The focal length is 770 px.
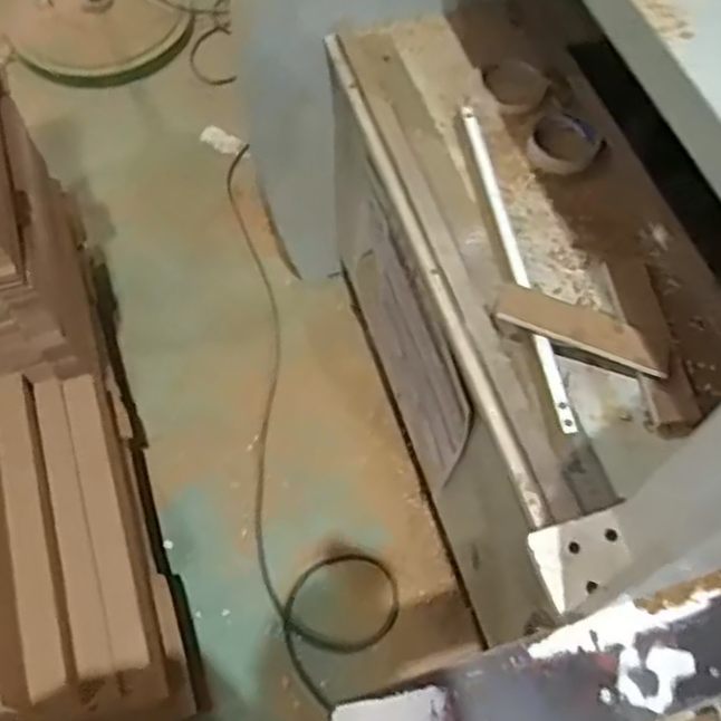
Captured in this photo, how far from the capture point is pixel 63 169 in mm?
1534

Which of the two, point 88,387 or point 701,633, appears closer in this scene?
point 701,633

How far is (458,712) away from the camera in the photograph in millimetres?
525

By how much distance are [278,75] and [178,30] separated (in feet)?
2.785

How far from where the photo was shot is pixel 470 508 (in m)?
1.003

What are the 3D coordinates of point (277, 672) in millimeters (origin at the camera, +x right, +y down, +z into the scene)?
(-123, 462, 1145)

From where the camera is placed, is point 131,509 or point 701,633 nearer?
point 701,633

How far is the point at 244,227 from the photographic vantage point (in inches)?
59.11

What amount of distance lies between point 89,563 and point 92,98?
1067mm

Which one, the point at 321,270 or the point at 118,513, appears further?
the point at 321,270

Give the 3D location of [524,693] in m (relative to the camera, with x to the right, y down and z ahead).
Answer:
(0.112, 0.228, 0.529)

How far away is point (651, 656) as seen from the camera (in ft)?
1.806

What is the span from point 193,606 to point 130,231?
2.377 ft

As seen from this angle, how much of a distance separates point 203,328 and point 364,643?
24.36 inches

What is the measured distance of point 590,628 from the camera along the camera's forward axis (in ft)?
1.808

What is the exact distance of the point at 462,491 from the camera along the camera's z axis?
39.51 inches

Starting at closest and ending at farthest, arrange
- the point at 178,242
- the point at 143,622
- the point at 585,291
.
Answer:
the point at 585,291
the point at 143,622
the point at 178,242

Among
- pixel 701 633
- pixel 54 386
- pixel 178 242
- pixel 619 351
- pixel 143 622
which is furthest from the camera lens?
pixel 178 242

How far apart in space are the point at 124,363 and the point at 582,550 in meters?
0.940

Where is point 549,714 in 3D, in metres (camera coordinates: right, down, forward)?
(0.128, 0.239, 0.521)

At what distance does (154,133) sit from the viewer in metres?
1.596

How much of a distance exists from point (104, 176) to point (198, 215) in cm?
21.4

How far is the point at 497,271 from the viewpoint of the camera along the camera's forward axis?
82.5 cm
